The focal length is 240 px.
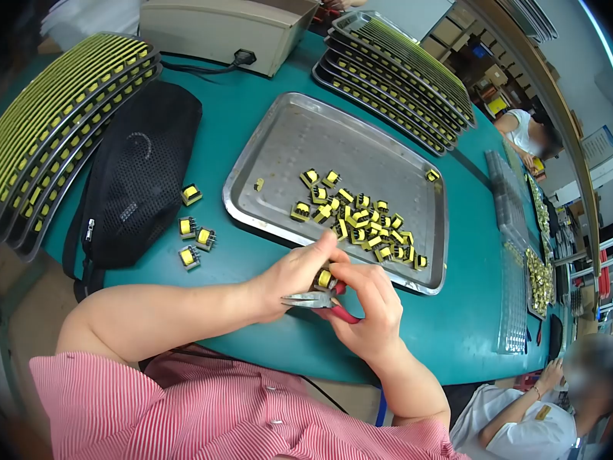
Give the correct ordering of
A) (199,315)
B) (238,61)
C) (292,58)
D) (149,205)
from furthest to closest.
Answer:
(292,58)
(238,61)
(149,205)
(199,315)

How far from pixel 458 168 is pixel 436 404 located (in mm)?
573

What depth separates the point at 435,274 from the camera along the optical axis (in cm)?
37.5

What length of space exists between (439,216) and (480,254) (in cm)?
21.4

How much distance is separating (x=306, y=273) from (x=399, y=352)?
14.3 centimetres

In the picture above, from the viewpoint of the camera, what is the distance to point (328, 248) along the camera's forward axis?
0.705ft

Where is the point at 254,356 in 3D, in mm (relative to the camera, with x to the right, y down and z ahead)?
(-62, 149, 244)

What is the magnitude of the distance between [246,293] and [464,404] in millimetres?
893

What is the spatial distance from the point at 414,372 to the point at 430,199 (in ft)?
1.11

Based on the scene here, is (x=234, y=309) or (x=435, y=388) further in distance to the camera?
(x=435, y=388)

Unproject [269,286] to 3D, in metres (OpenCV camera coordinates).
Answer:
(-0.032, 0.048, 0.196)

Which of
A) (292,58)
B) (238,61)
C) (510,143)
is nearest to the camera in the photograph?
(238,61)

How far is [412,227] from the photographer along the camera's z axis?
39.4 centimetres

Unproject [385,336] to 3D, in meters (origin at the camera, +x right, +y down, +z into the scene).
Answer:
(0.076, 0.102, 0.200)

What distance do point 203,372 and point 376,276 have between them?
0.31m

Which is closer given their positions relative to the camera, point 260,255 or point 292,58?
point 260,255

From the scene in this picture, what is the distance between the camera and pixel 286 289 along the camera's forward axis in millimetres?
195

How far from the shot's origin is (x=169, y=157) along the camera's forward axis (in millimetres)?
220

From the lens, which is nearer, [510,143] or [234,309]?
[234,309]

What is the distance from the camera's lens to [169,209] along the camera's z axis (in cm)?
23.1

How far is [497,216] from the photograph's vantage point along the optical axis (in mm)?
554

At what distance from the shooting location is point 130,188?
19.1 centimetres

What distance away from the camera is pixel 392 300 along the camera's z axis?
21.2 centimetres
